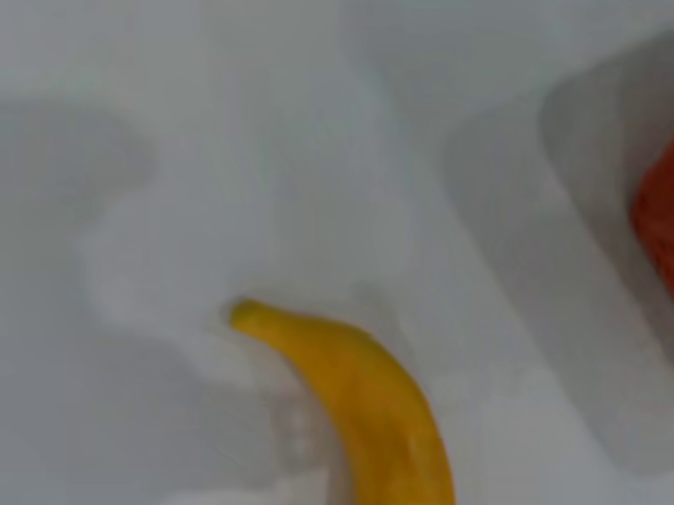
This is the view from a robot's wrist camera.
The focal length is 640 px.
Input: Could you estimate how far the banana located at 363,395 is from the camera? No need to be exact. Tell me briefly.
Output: The banana located at 363,395 is at a depth of 246 mm.
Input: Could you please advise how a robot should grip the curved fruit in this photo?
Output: Gently, around its middle
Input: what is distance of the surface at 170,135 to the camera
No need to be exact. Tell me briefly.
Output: Looking through the camera, the surface at 170,135 is about 258 mm away.
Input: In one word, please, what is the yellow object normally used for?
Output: Eating
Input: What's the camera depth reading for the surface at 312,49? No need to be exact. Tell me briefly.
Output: The surface at 312,49 has a depth from the camera of 268 mm.
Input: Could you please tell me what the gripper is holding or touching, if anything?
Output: Nothing that can be seen
